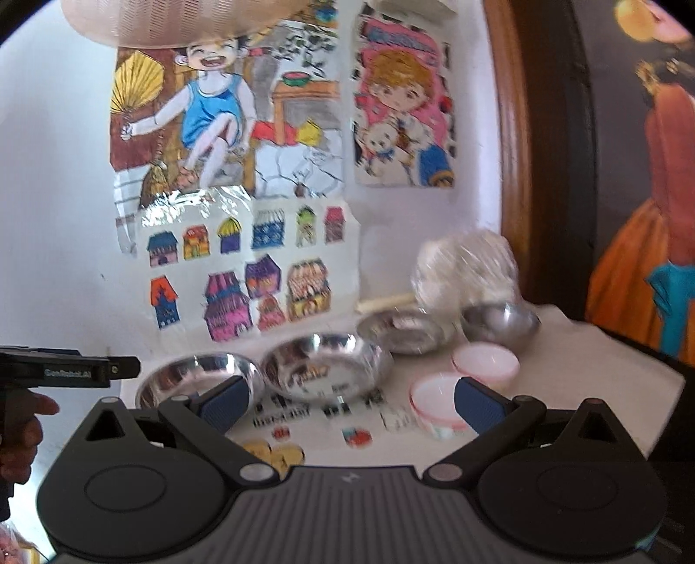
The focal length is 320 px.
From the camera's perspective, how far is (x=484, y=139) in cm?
65.4

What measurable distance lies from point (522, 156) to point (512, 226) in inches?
6.37

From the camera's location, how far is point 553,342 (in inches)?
18.45

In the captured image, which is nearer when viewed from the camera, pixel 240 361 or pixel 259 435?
pixel 259 435

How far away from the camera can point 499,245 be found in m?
0.56

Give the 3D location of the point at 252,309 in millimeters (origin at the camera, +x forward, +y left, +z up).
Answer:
(521, 165, -13)

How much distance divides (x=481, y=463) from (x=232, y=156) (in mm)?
501

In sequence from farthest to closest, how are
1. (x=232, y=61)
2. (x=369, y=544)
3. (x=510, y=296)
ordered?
1. (x=510, y=296)
2. (x=232, y=61)
3. (x=369, y=544)

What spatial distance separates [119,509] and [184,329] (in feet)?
1.61

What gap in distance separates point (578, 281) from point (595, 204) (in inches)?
8.59

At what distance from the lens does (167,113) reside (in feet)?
1.17

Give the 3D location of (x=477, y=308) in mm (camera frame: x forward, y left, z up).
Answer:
(507, -208, -11)

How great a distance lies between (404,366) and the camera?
0.45m

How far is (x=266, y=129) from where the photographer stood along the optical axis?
44.7 centimetres

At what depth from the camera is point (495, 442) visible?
64mm

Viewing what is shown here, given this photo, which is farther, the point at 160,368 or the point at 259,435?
the point at 160,368

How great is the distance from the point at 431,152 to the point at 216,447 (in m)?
0.68

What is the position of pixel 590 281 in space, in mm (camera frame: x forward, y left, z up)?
(692, -644, 55)

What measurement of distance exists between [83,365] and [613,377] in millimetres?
609

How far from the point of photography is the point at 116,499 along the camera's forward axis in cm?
3.8

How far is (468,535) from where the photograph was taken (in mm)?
38

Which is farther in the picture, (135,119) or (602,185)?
(602,185)

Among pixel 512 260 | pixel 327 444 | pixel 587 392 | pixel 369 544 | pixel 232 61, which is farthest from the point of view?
pixel 512 260
